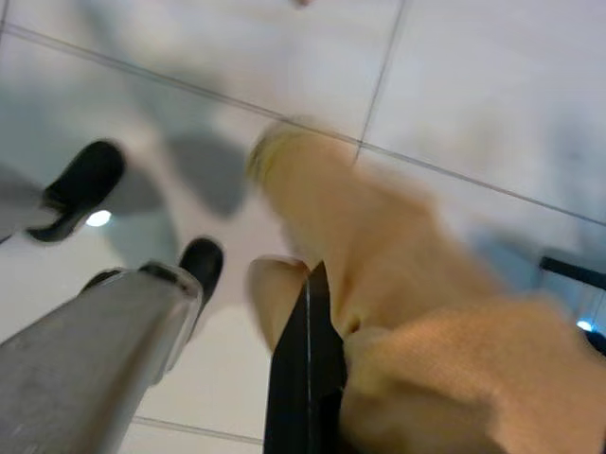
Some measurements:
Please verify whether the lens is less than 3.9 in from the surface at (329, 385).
yes
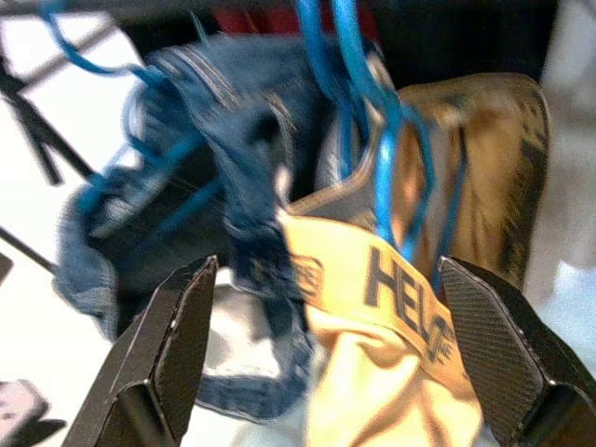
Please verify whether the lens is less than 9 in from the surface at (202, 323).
yes
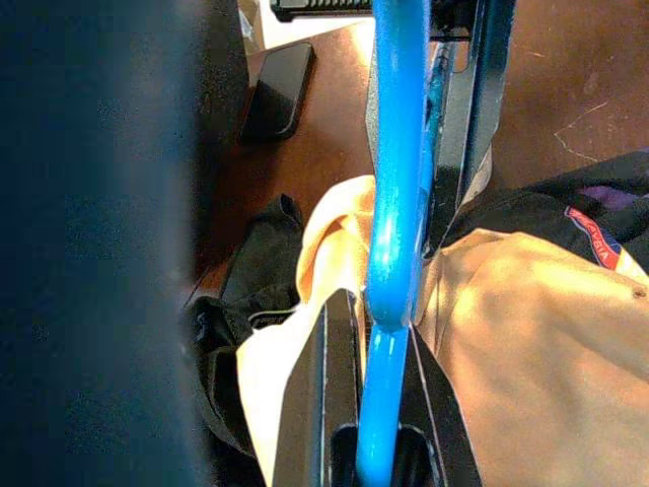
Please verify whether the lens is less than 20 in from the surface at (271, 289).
yes
